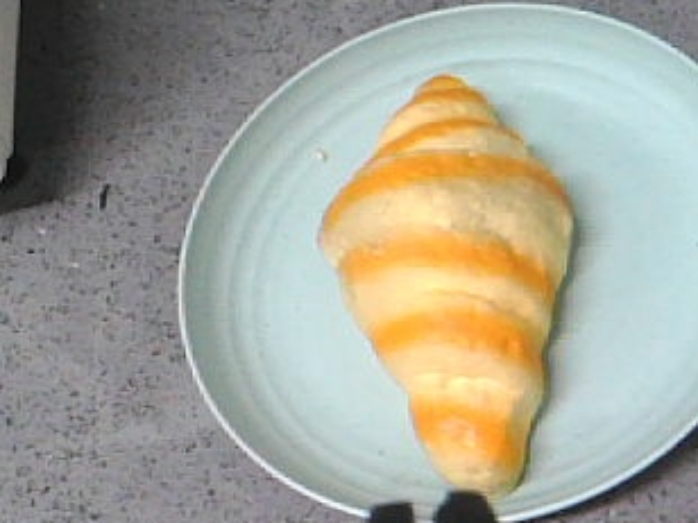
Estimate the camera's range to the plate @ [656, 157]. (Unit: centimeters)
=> around 38.9 centimeters
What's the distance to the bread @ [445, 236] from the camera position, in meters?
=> around 0.341 meters
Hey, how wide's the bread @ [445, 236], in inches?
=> around 2.9 inches
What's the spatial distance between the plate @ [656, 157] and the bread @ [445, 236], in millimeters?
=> around 93 millimeters
